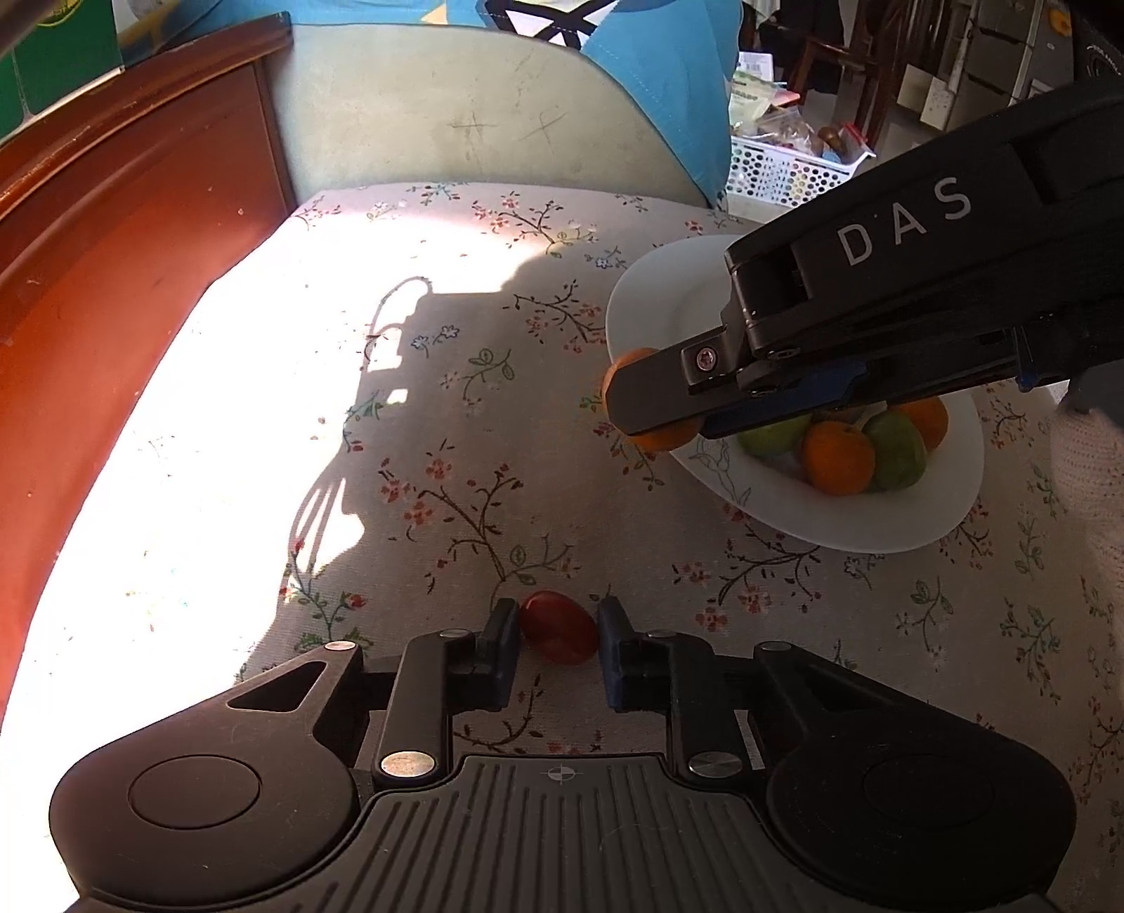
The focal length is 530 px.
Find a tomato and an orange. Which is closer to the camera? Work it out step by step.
Tomato: pixel (556, 626), depth ≈ 15.3 cm
Orange: pixel (837, 454), depth ≈ 17.8 cm
Comparison: 15.3 < 17.8
Closer to the camera: tomato
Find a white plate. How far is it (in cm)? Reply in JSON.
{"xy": [673, 293], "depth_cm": 25.0}
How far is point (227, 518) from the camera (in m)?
0.186
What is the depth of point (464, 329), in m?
0.245
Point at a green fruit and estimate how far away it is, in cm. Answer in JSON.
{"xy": [899, 448], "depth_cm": 18.1}
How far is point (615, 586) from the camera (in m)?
0.179
